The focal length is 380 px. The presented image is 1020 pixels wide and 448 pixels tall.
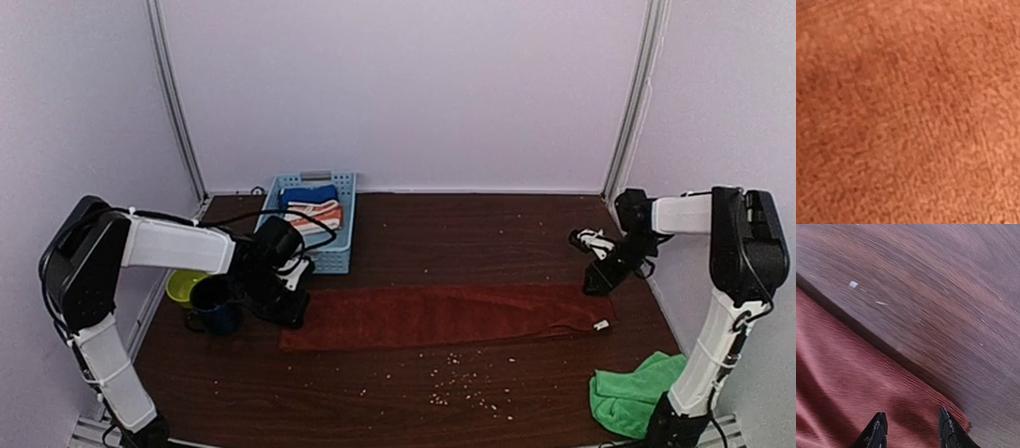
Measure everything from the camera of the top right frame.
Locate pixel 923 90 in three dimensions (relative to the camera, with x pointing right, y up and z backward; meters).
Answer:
(0.004, 0.005, -0.088)

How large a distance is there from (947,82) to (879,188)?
0.029 metres

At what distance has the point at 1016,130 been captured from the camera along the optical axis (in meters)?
0.096

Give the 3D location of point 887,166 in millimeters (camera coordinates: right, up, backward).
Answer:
(-5, -12, -86)

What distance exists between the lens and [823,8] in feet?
0.262

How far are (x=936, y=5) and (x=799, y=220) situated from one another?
5.8cm

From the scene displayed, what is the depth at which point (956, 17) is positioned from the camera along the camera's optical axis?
0.090 m

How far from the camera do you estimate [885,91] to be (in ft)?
0.279

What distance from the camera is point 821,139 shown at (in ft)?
0.265

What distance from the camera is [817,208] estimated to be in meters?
0.081

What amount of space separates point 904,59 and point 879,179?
27 mm

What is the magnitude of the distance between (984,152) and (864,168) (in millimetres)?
30

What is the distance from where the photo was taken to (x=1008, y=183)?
3.78 inches

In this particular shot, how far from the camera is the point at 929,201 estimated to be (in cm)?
8.9

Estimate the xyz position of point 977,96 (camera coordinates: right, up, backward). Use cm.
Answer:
(1.7, 0.4, -9.2)

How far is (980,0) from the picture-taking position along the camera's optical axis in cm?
9.2

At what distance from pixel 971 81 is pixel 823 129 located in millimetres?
37
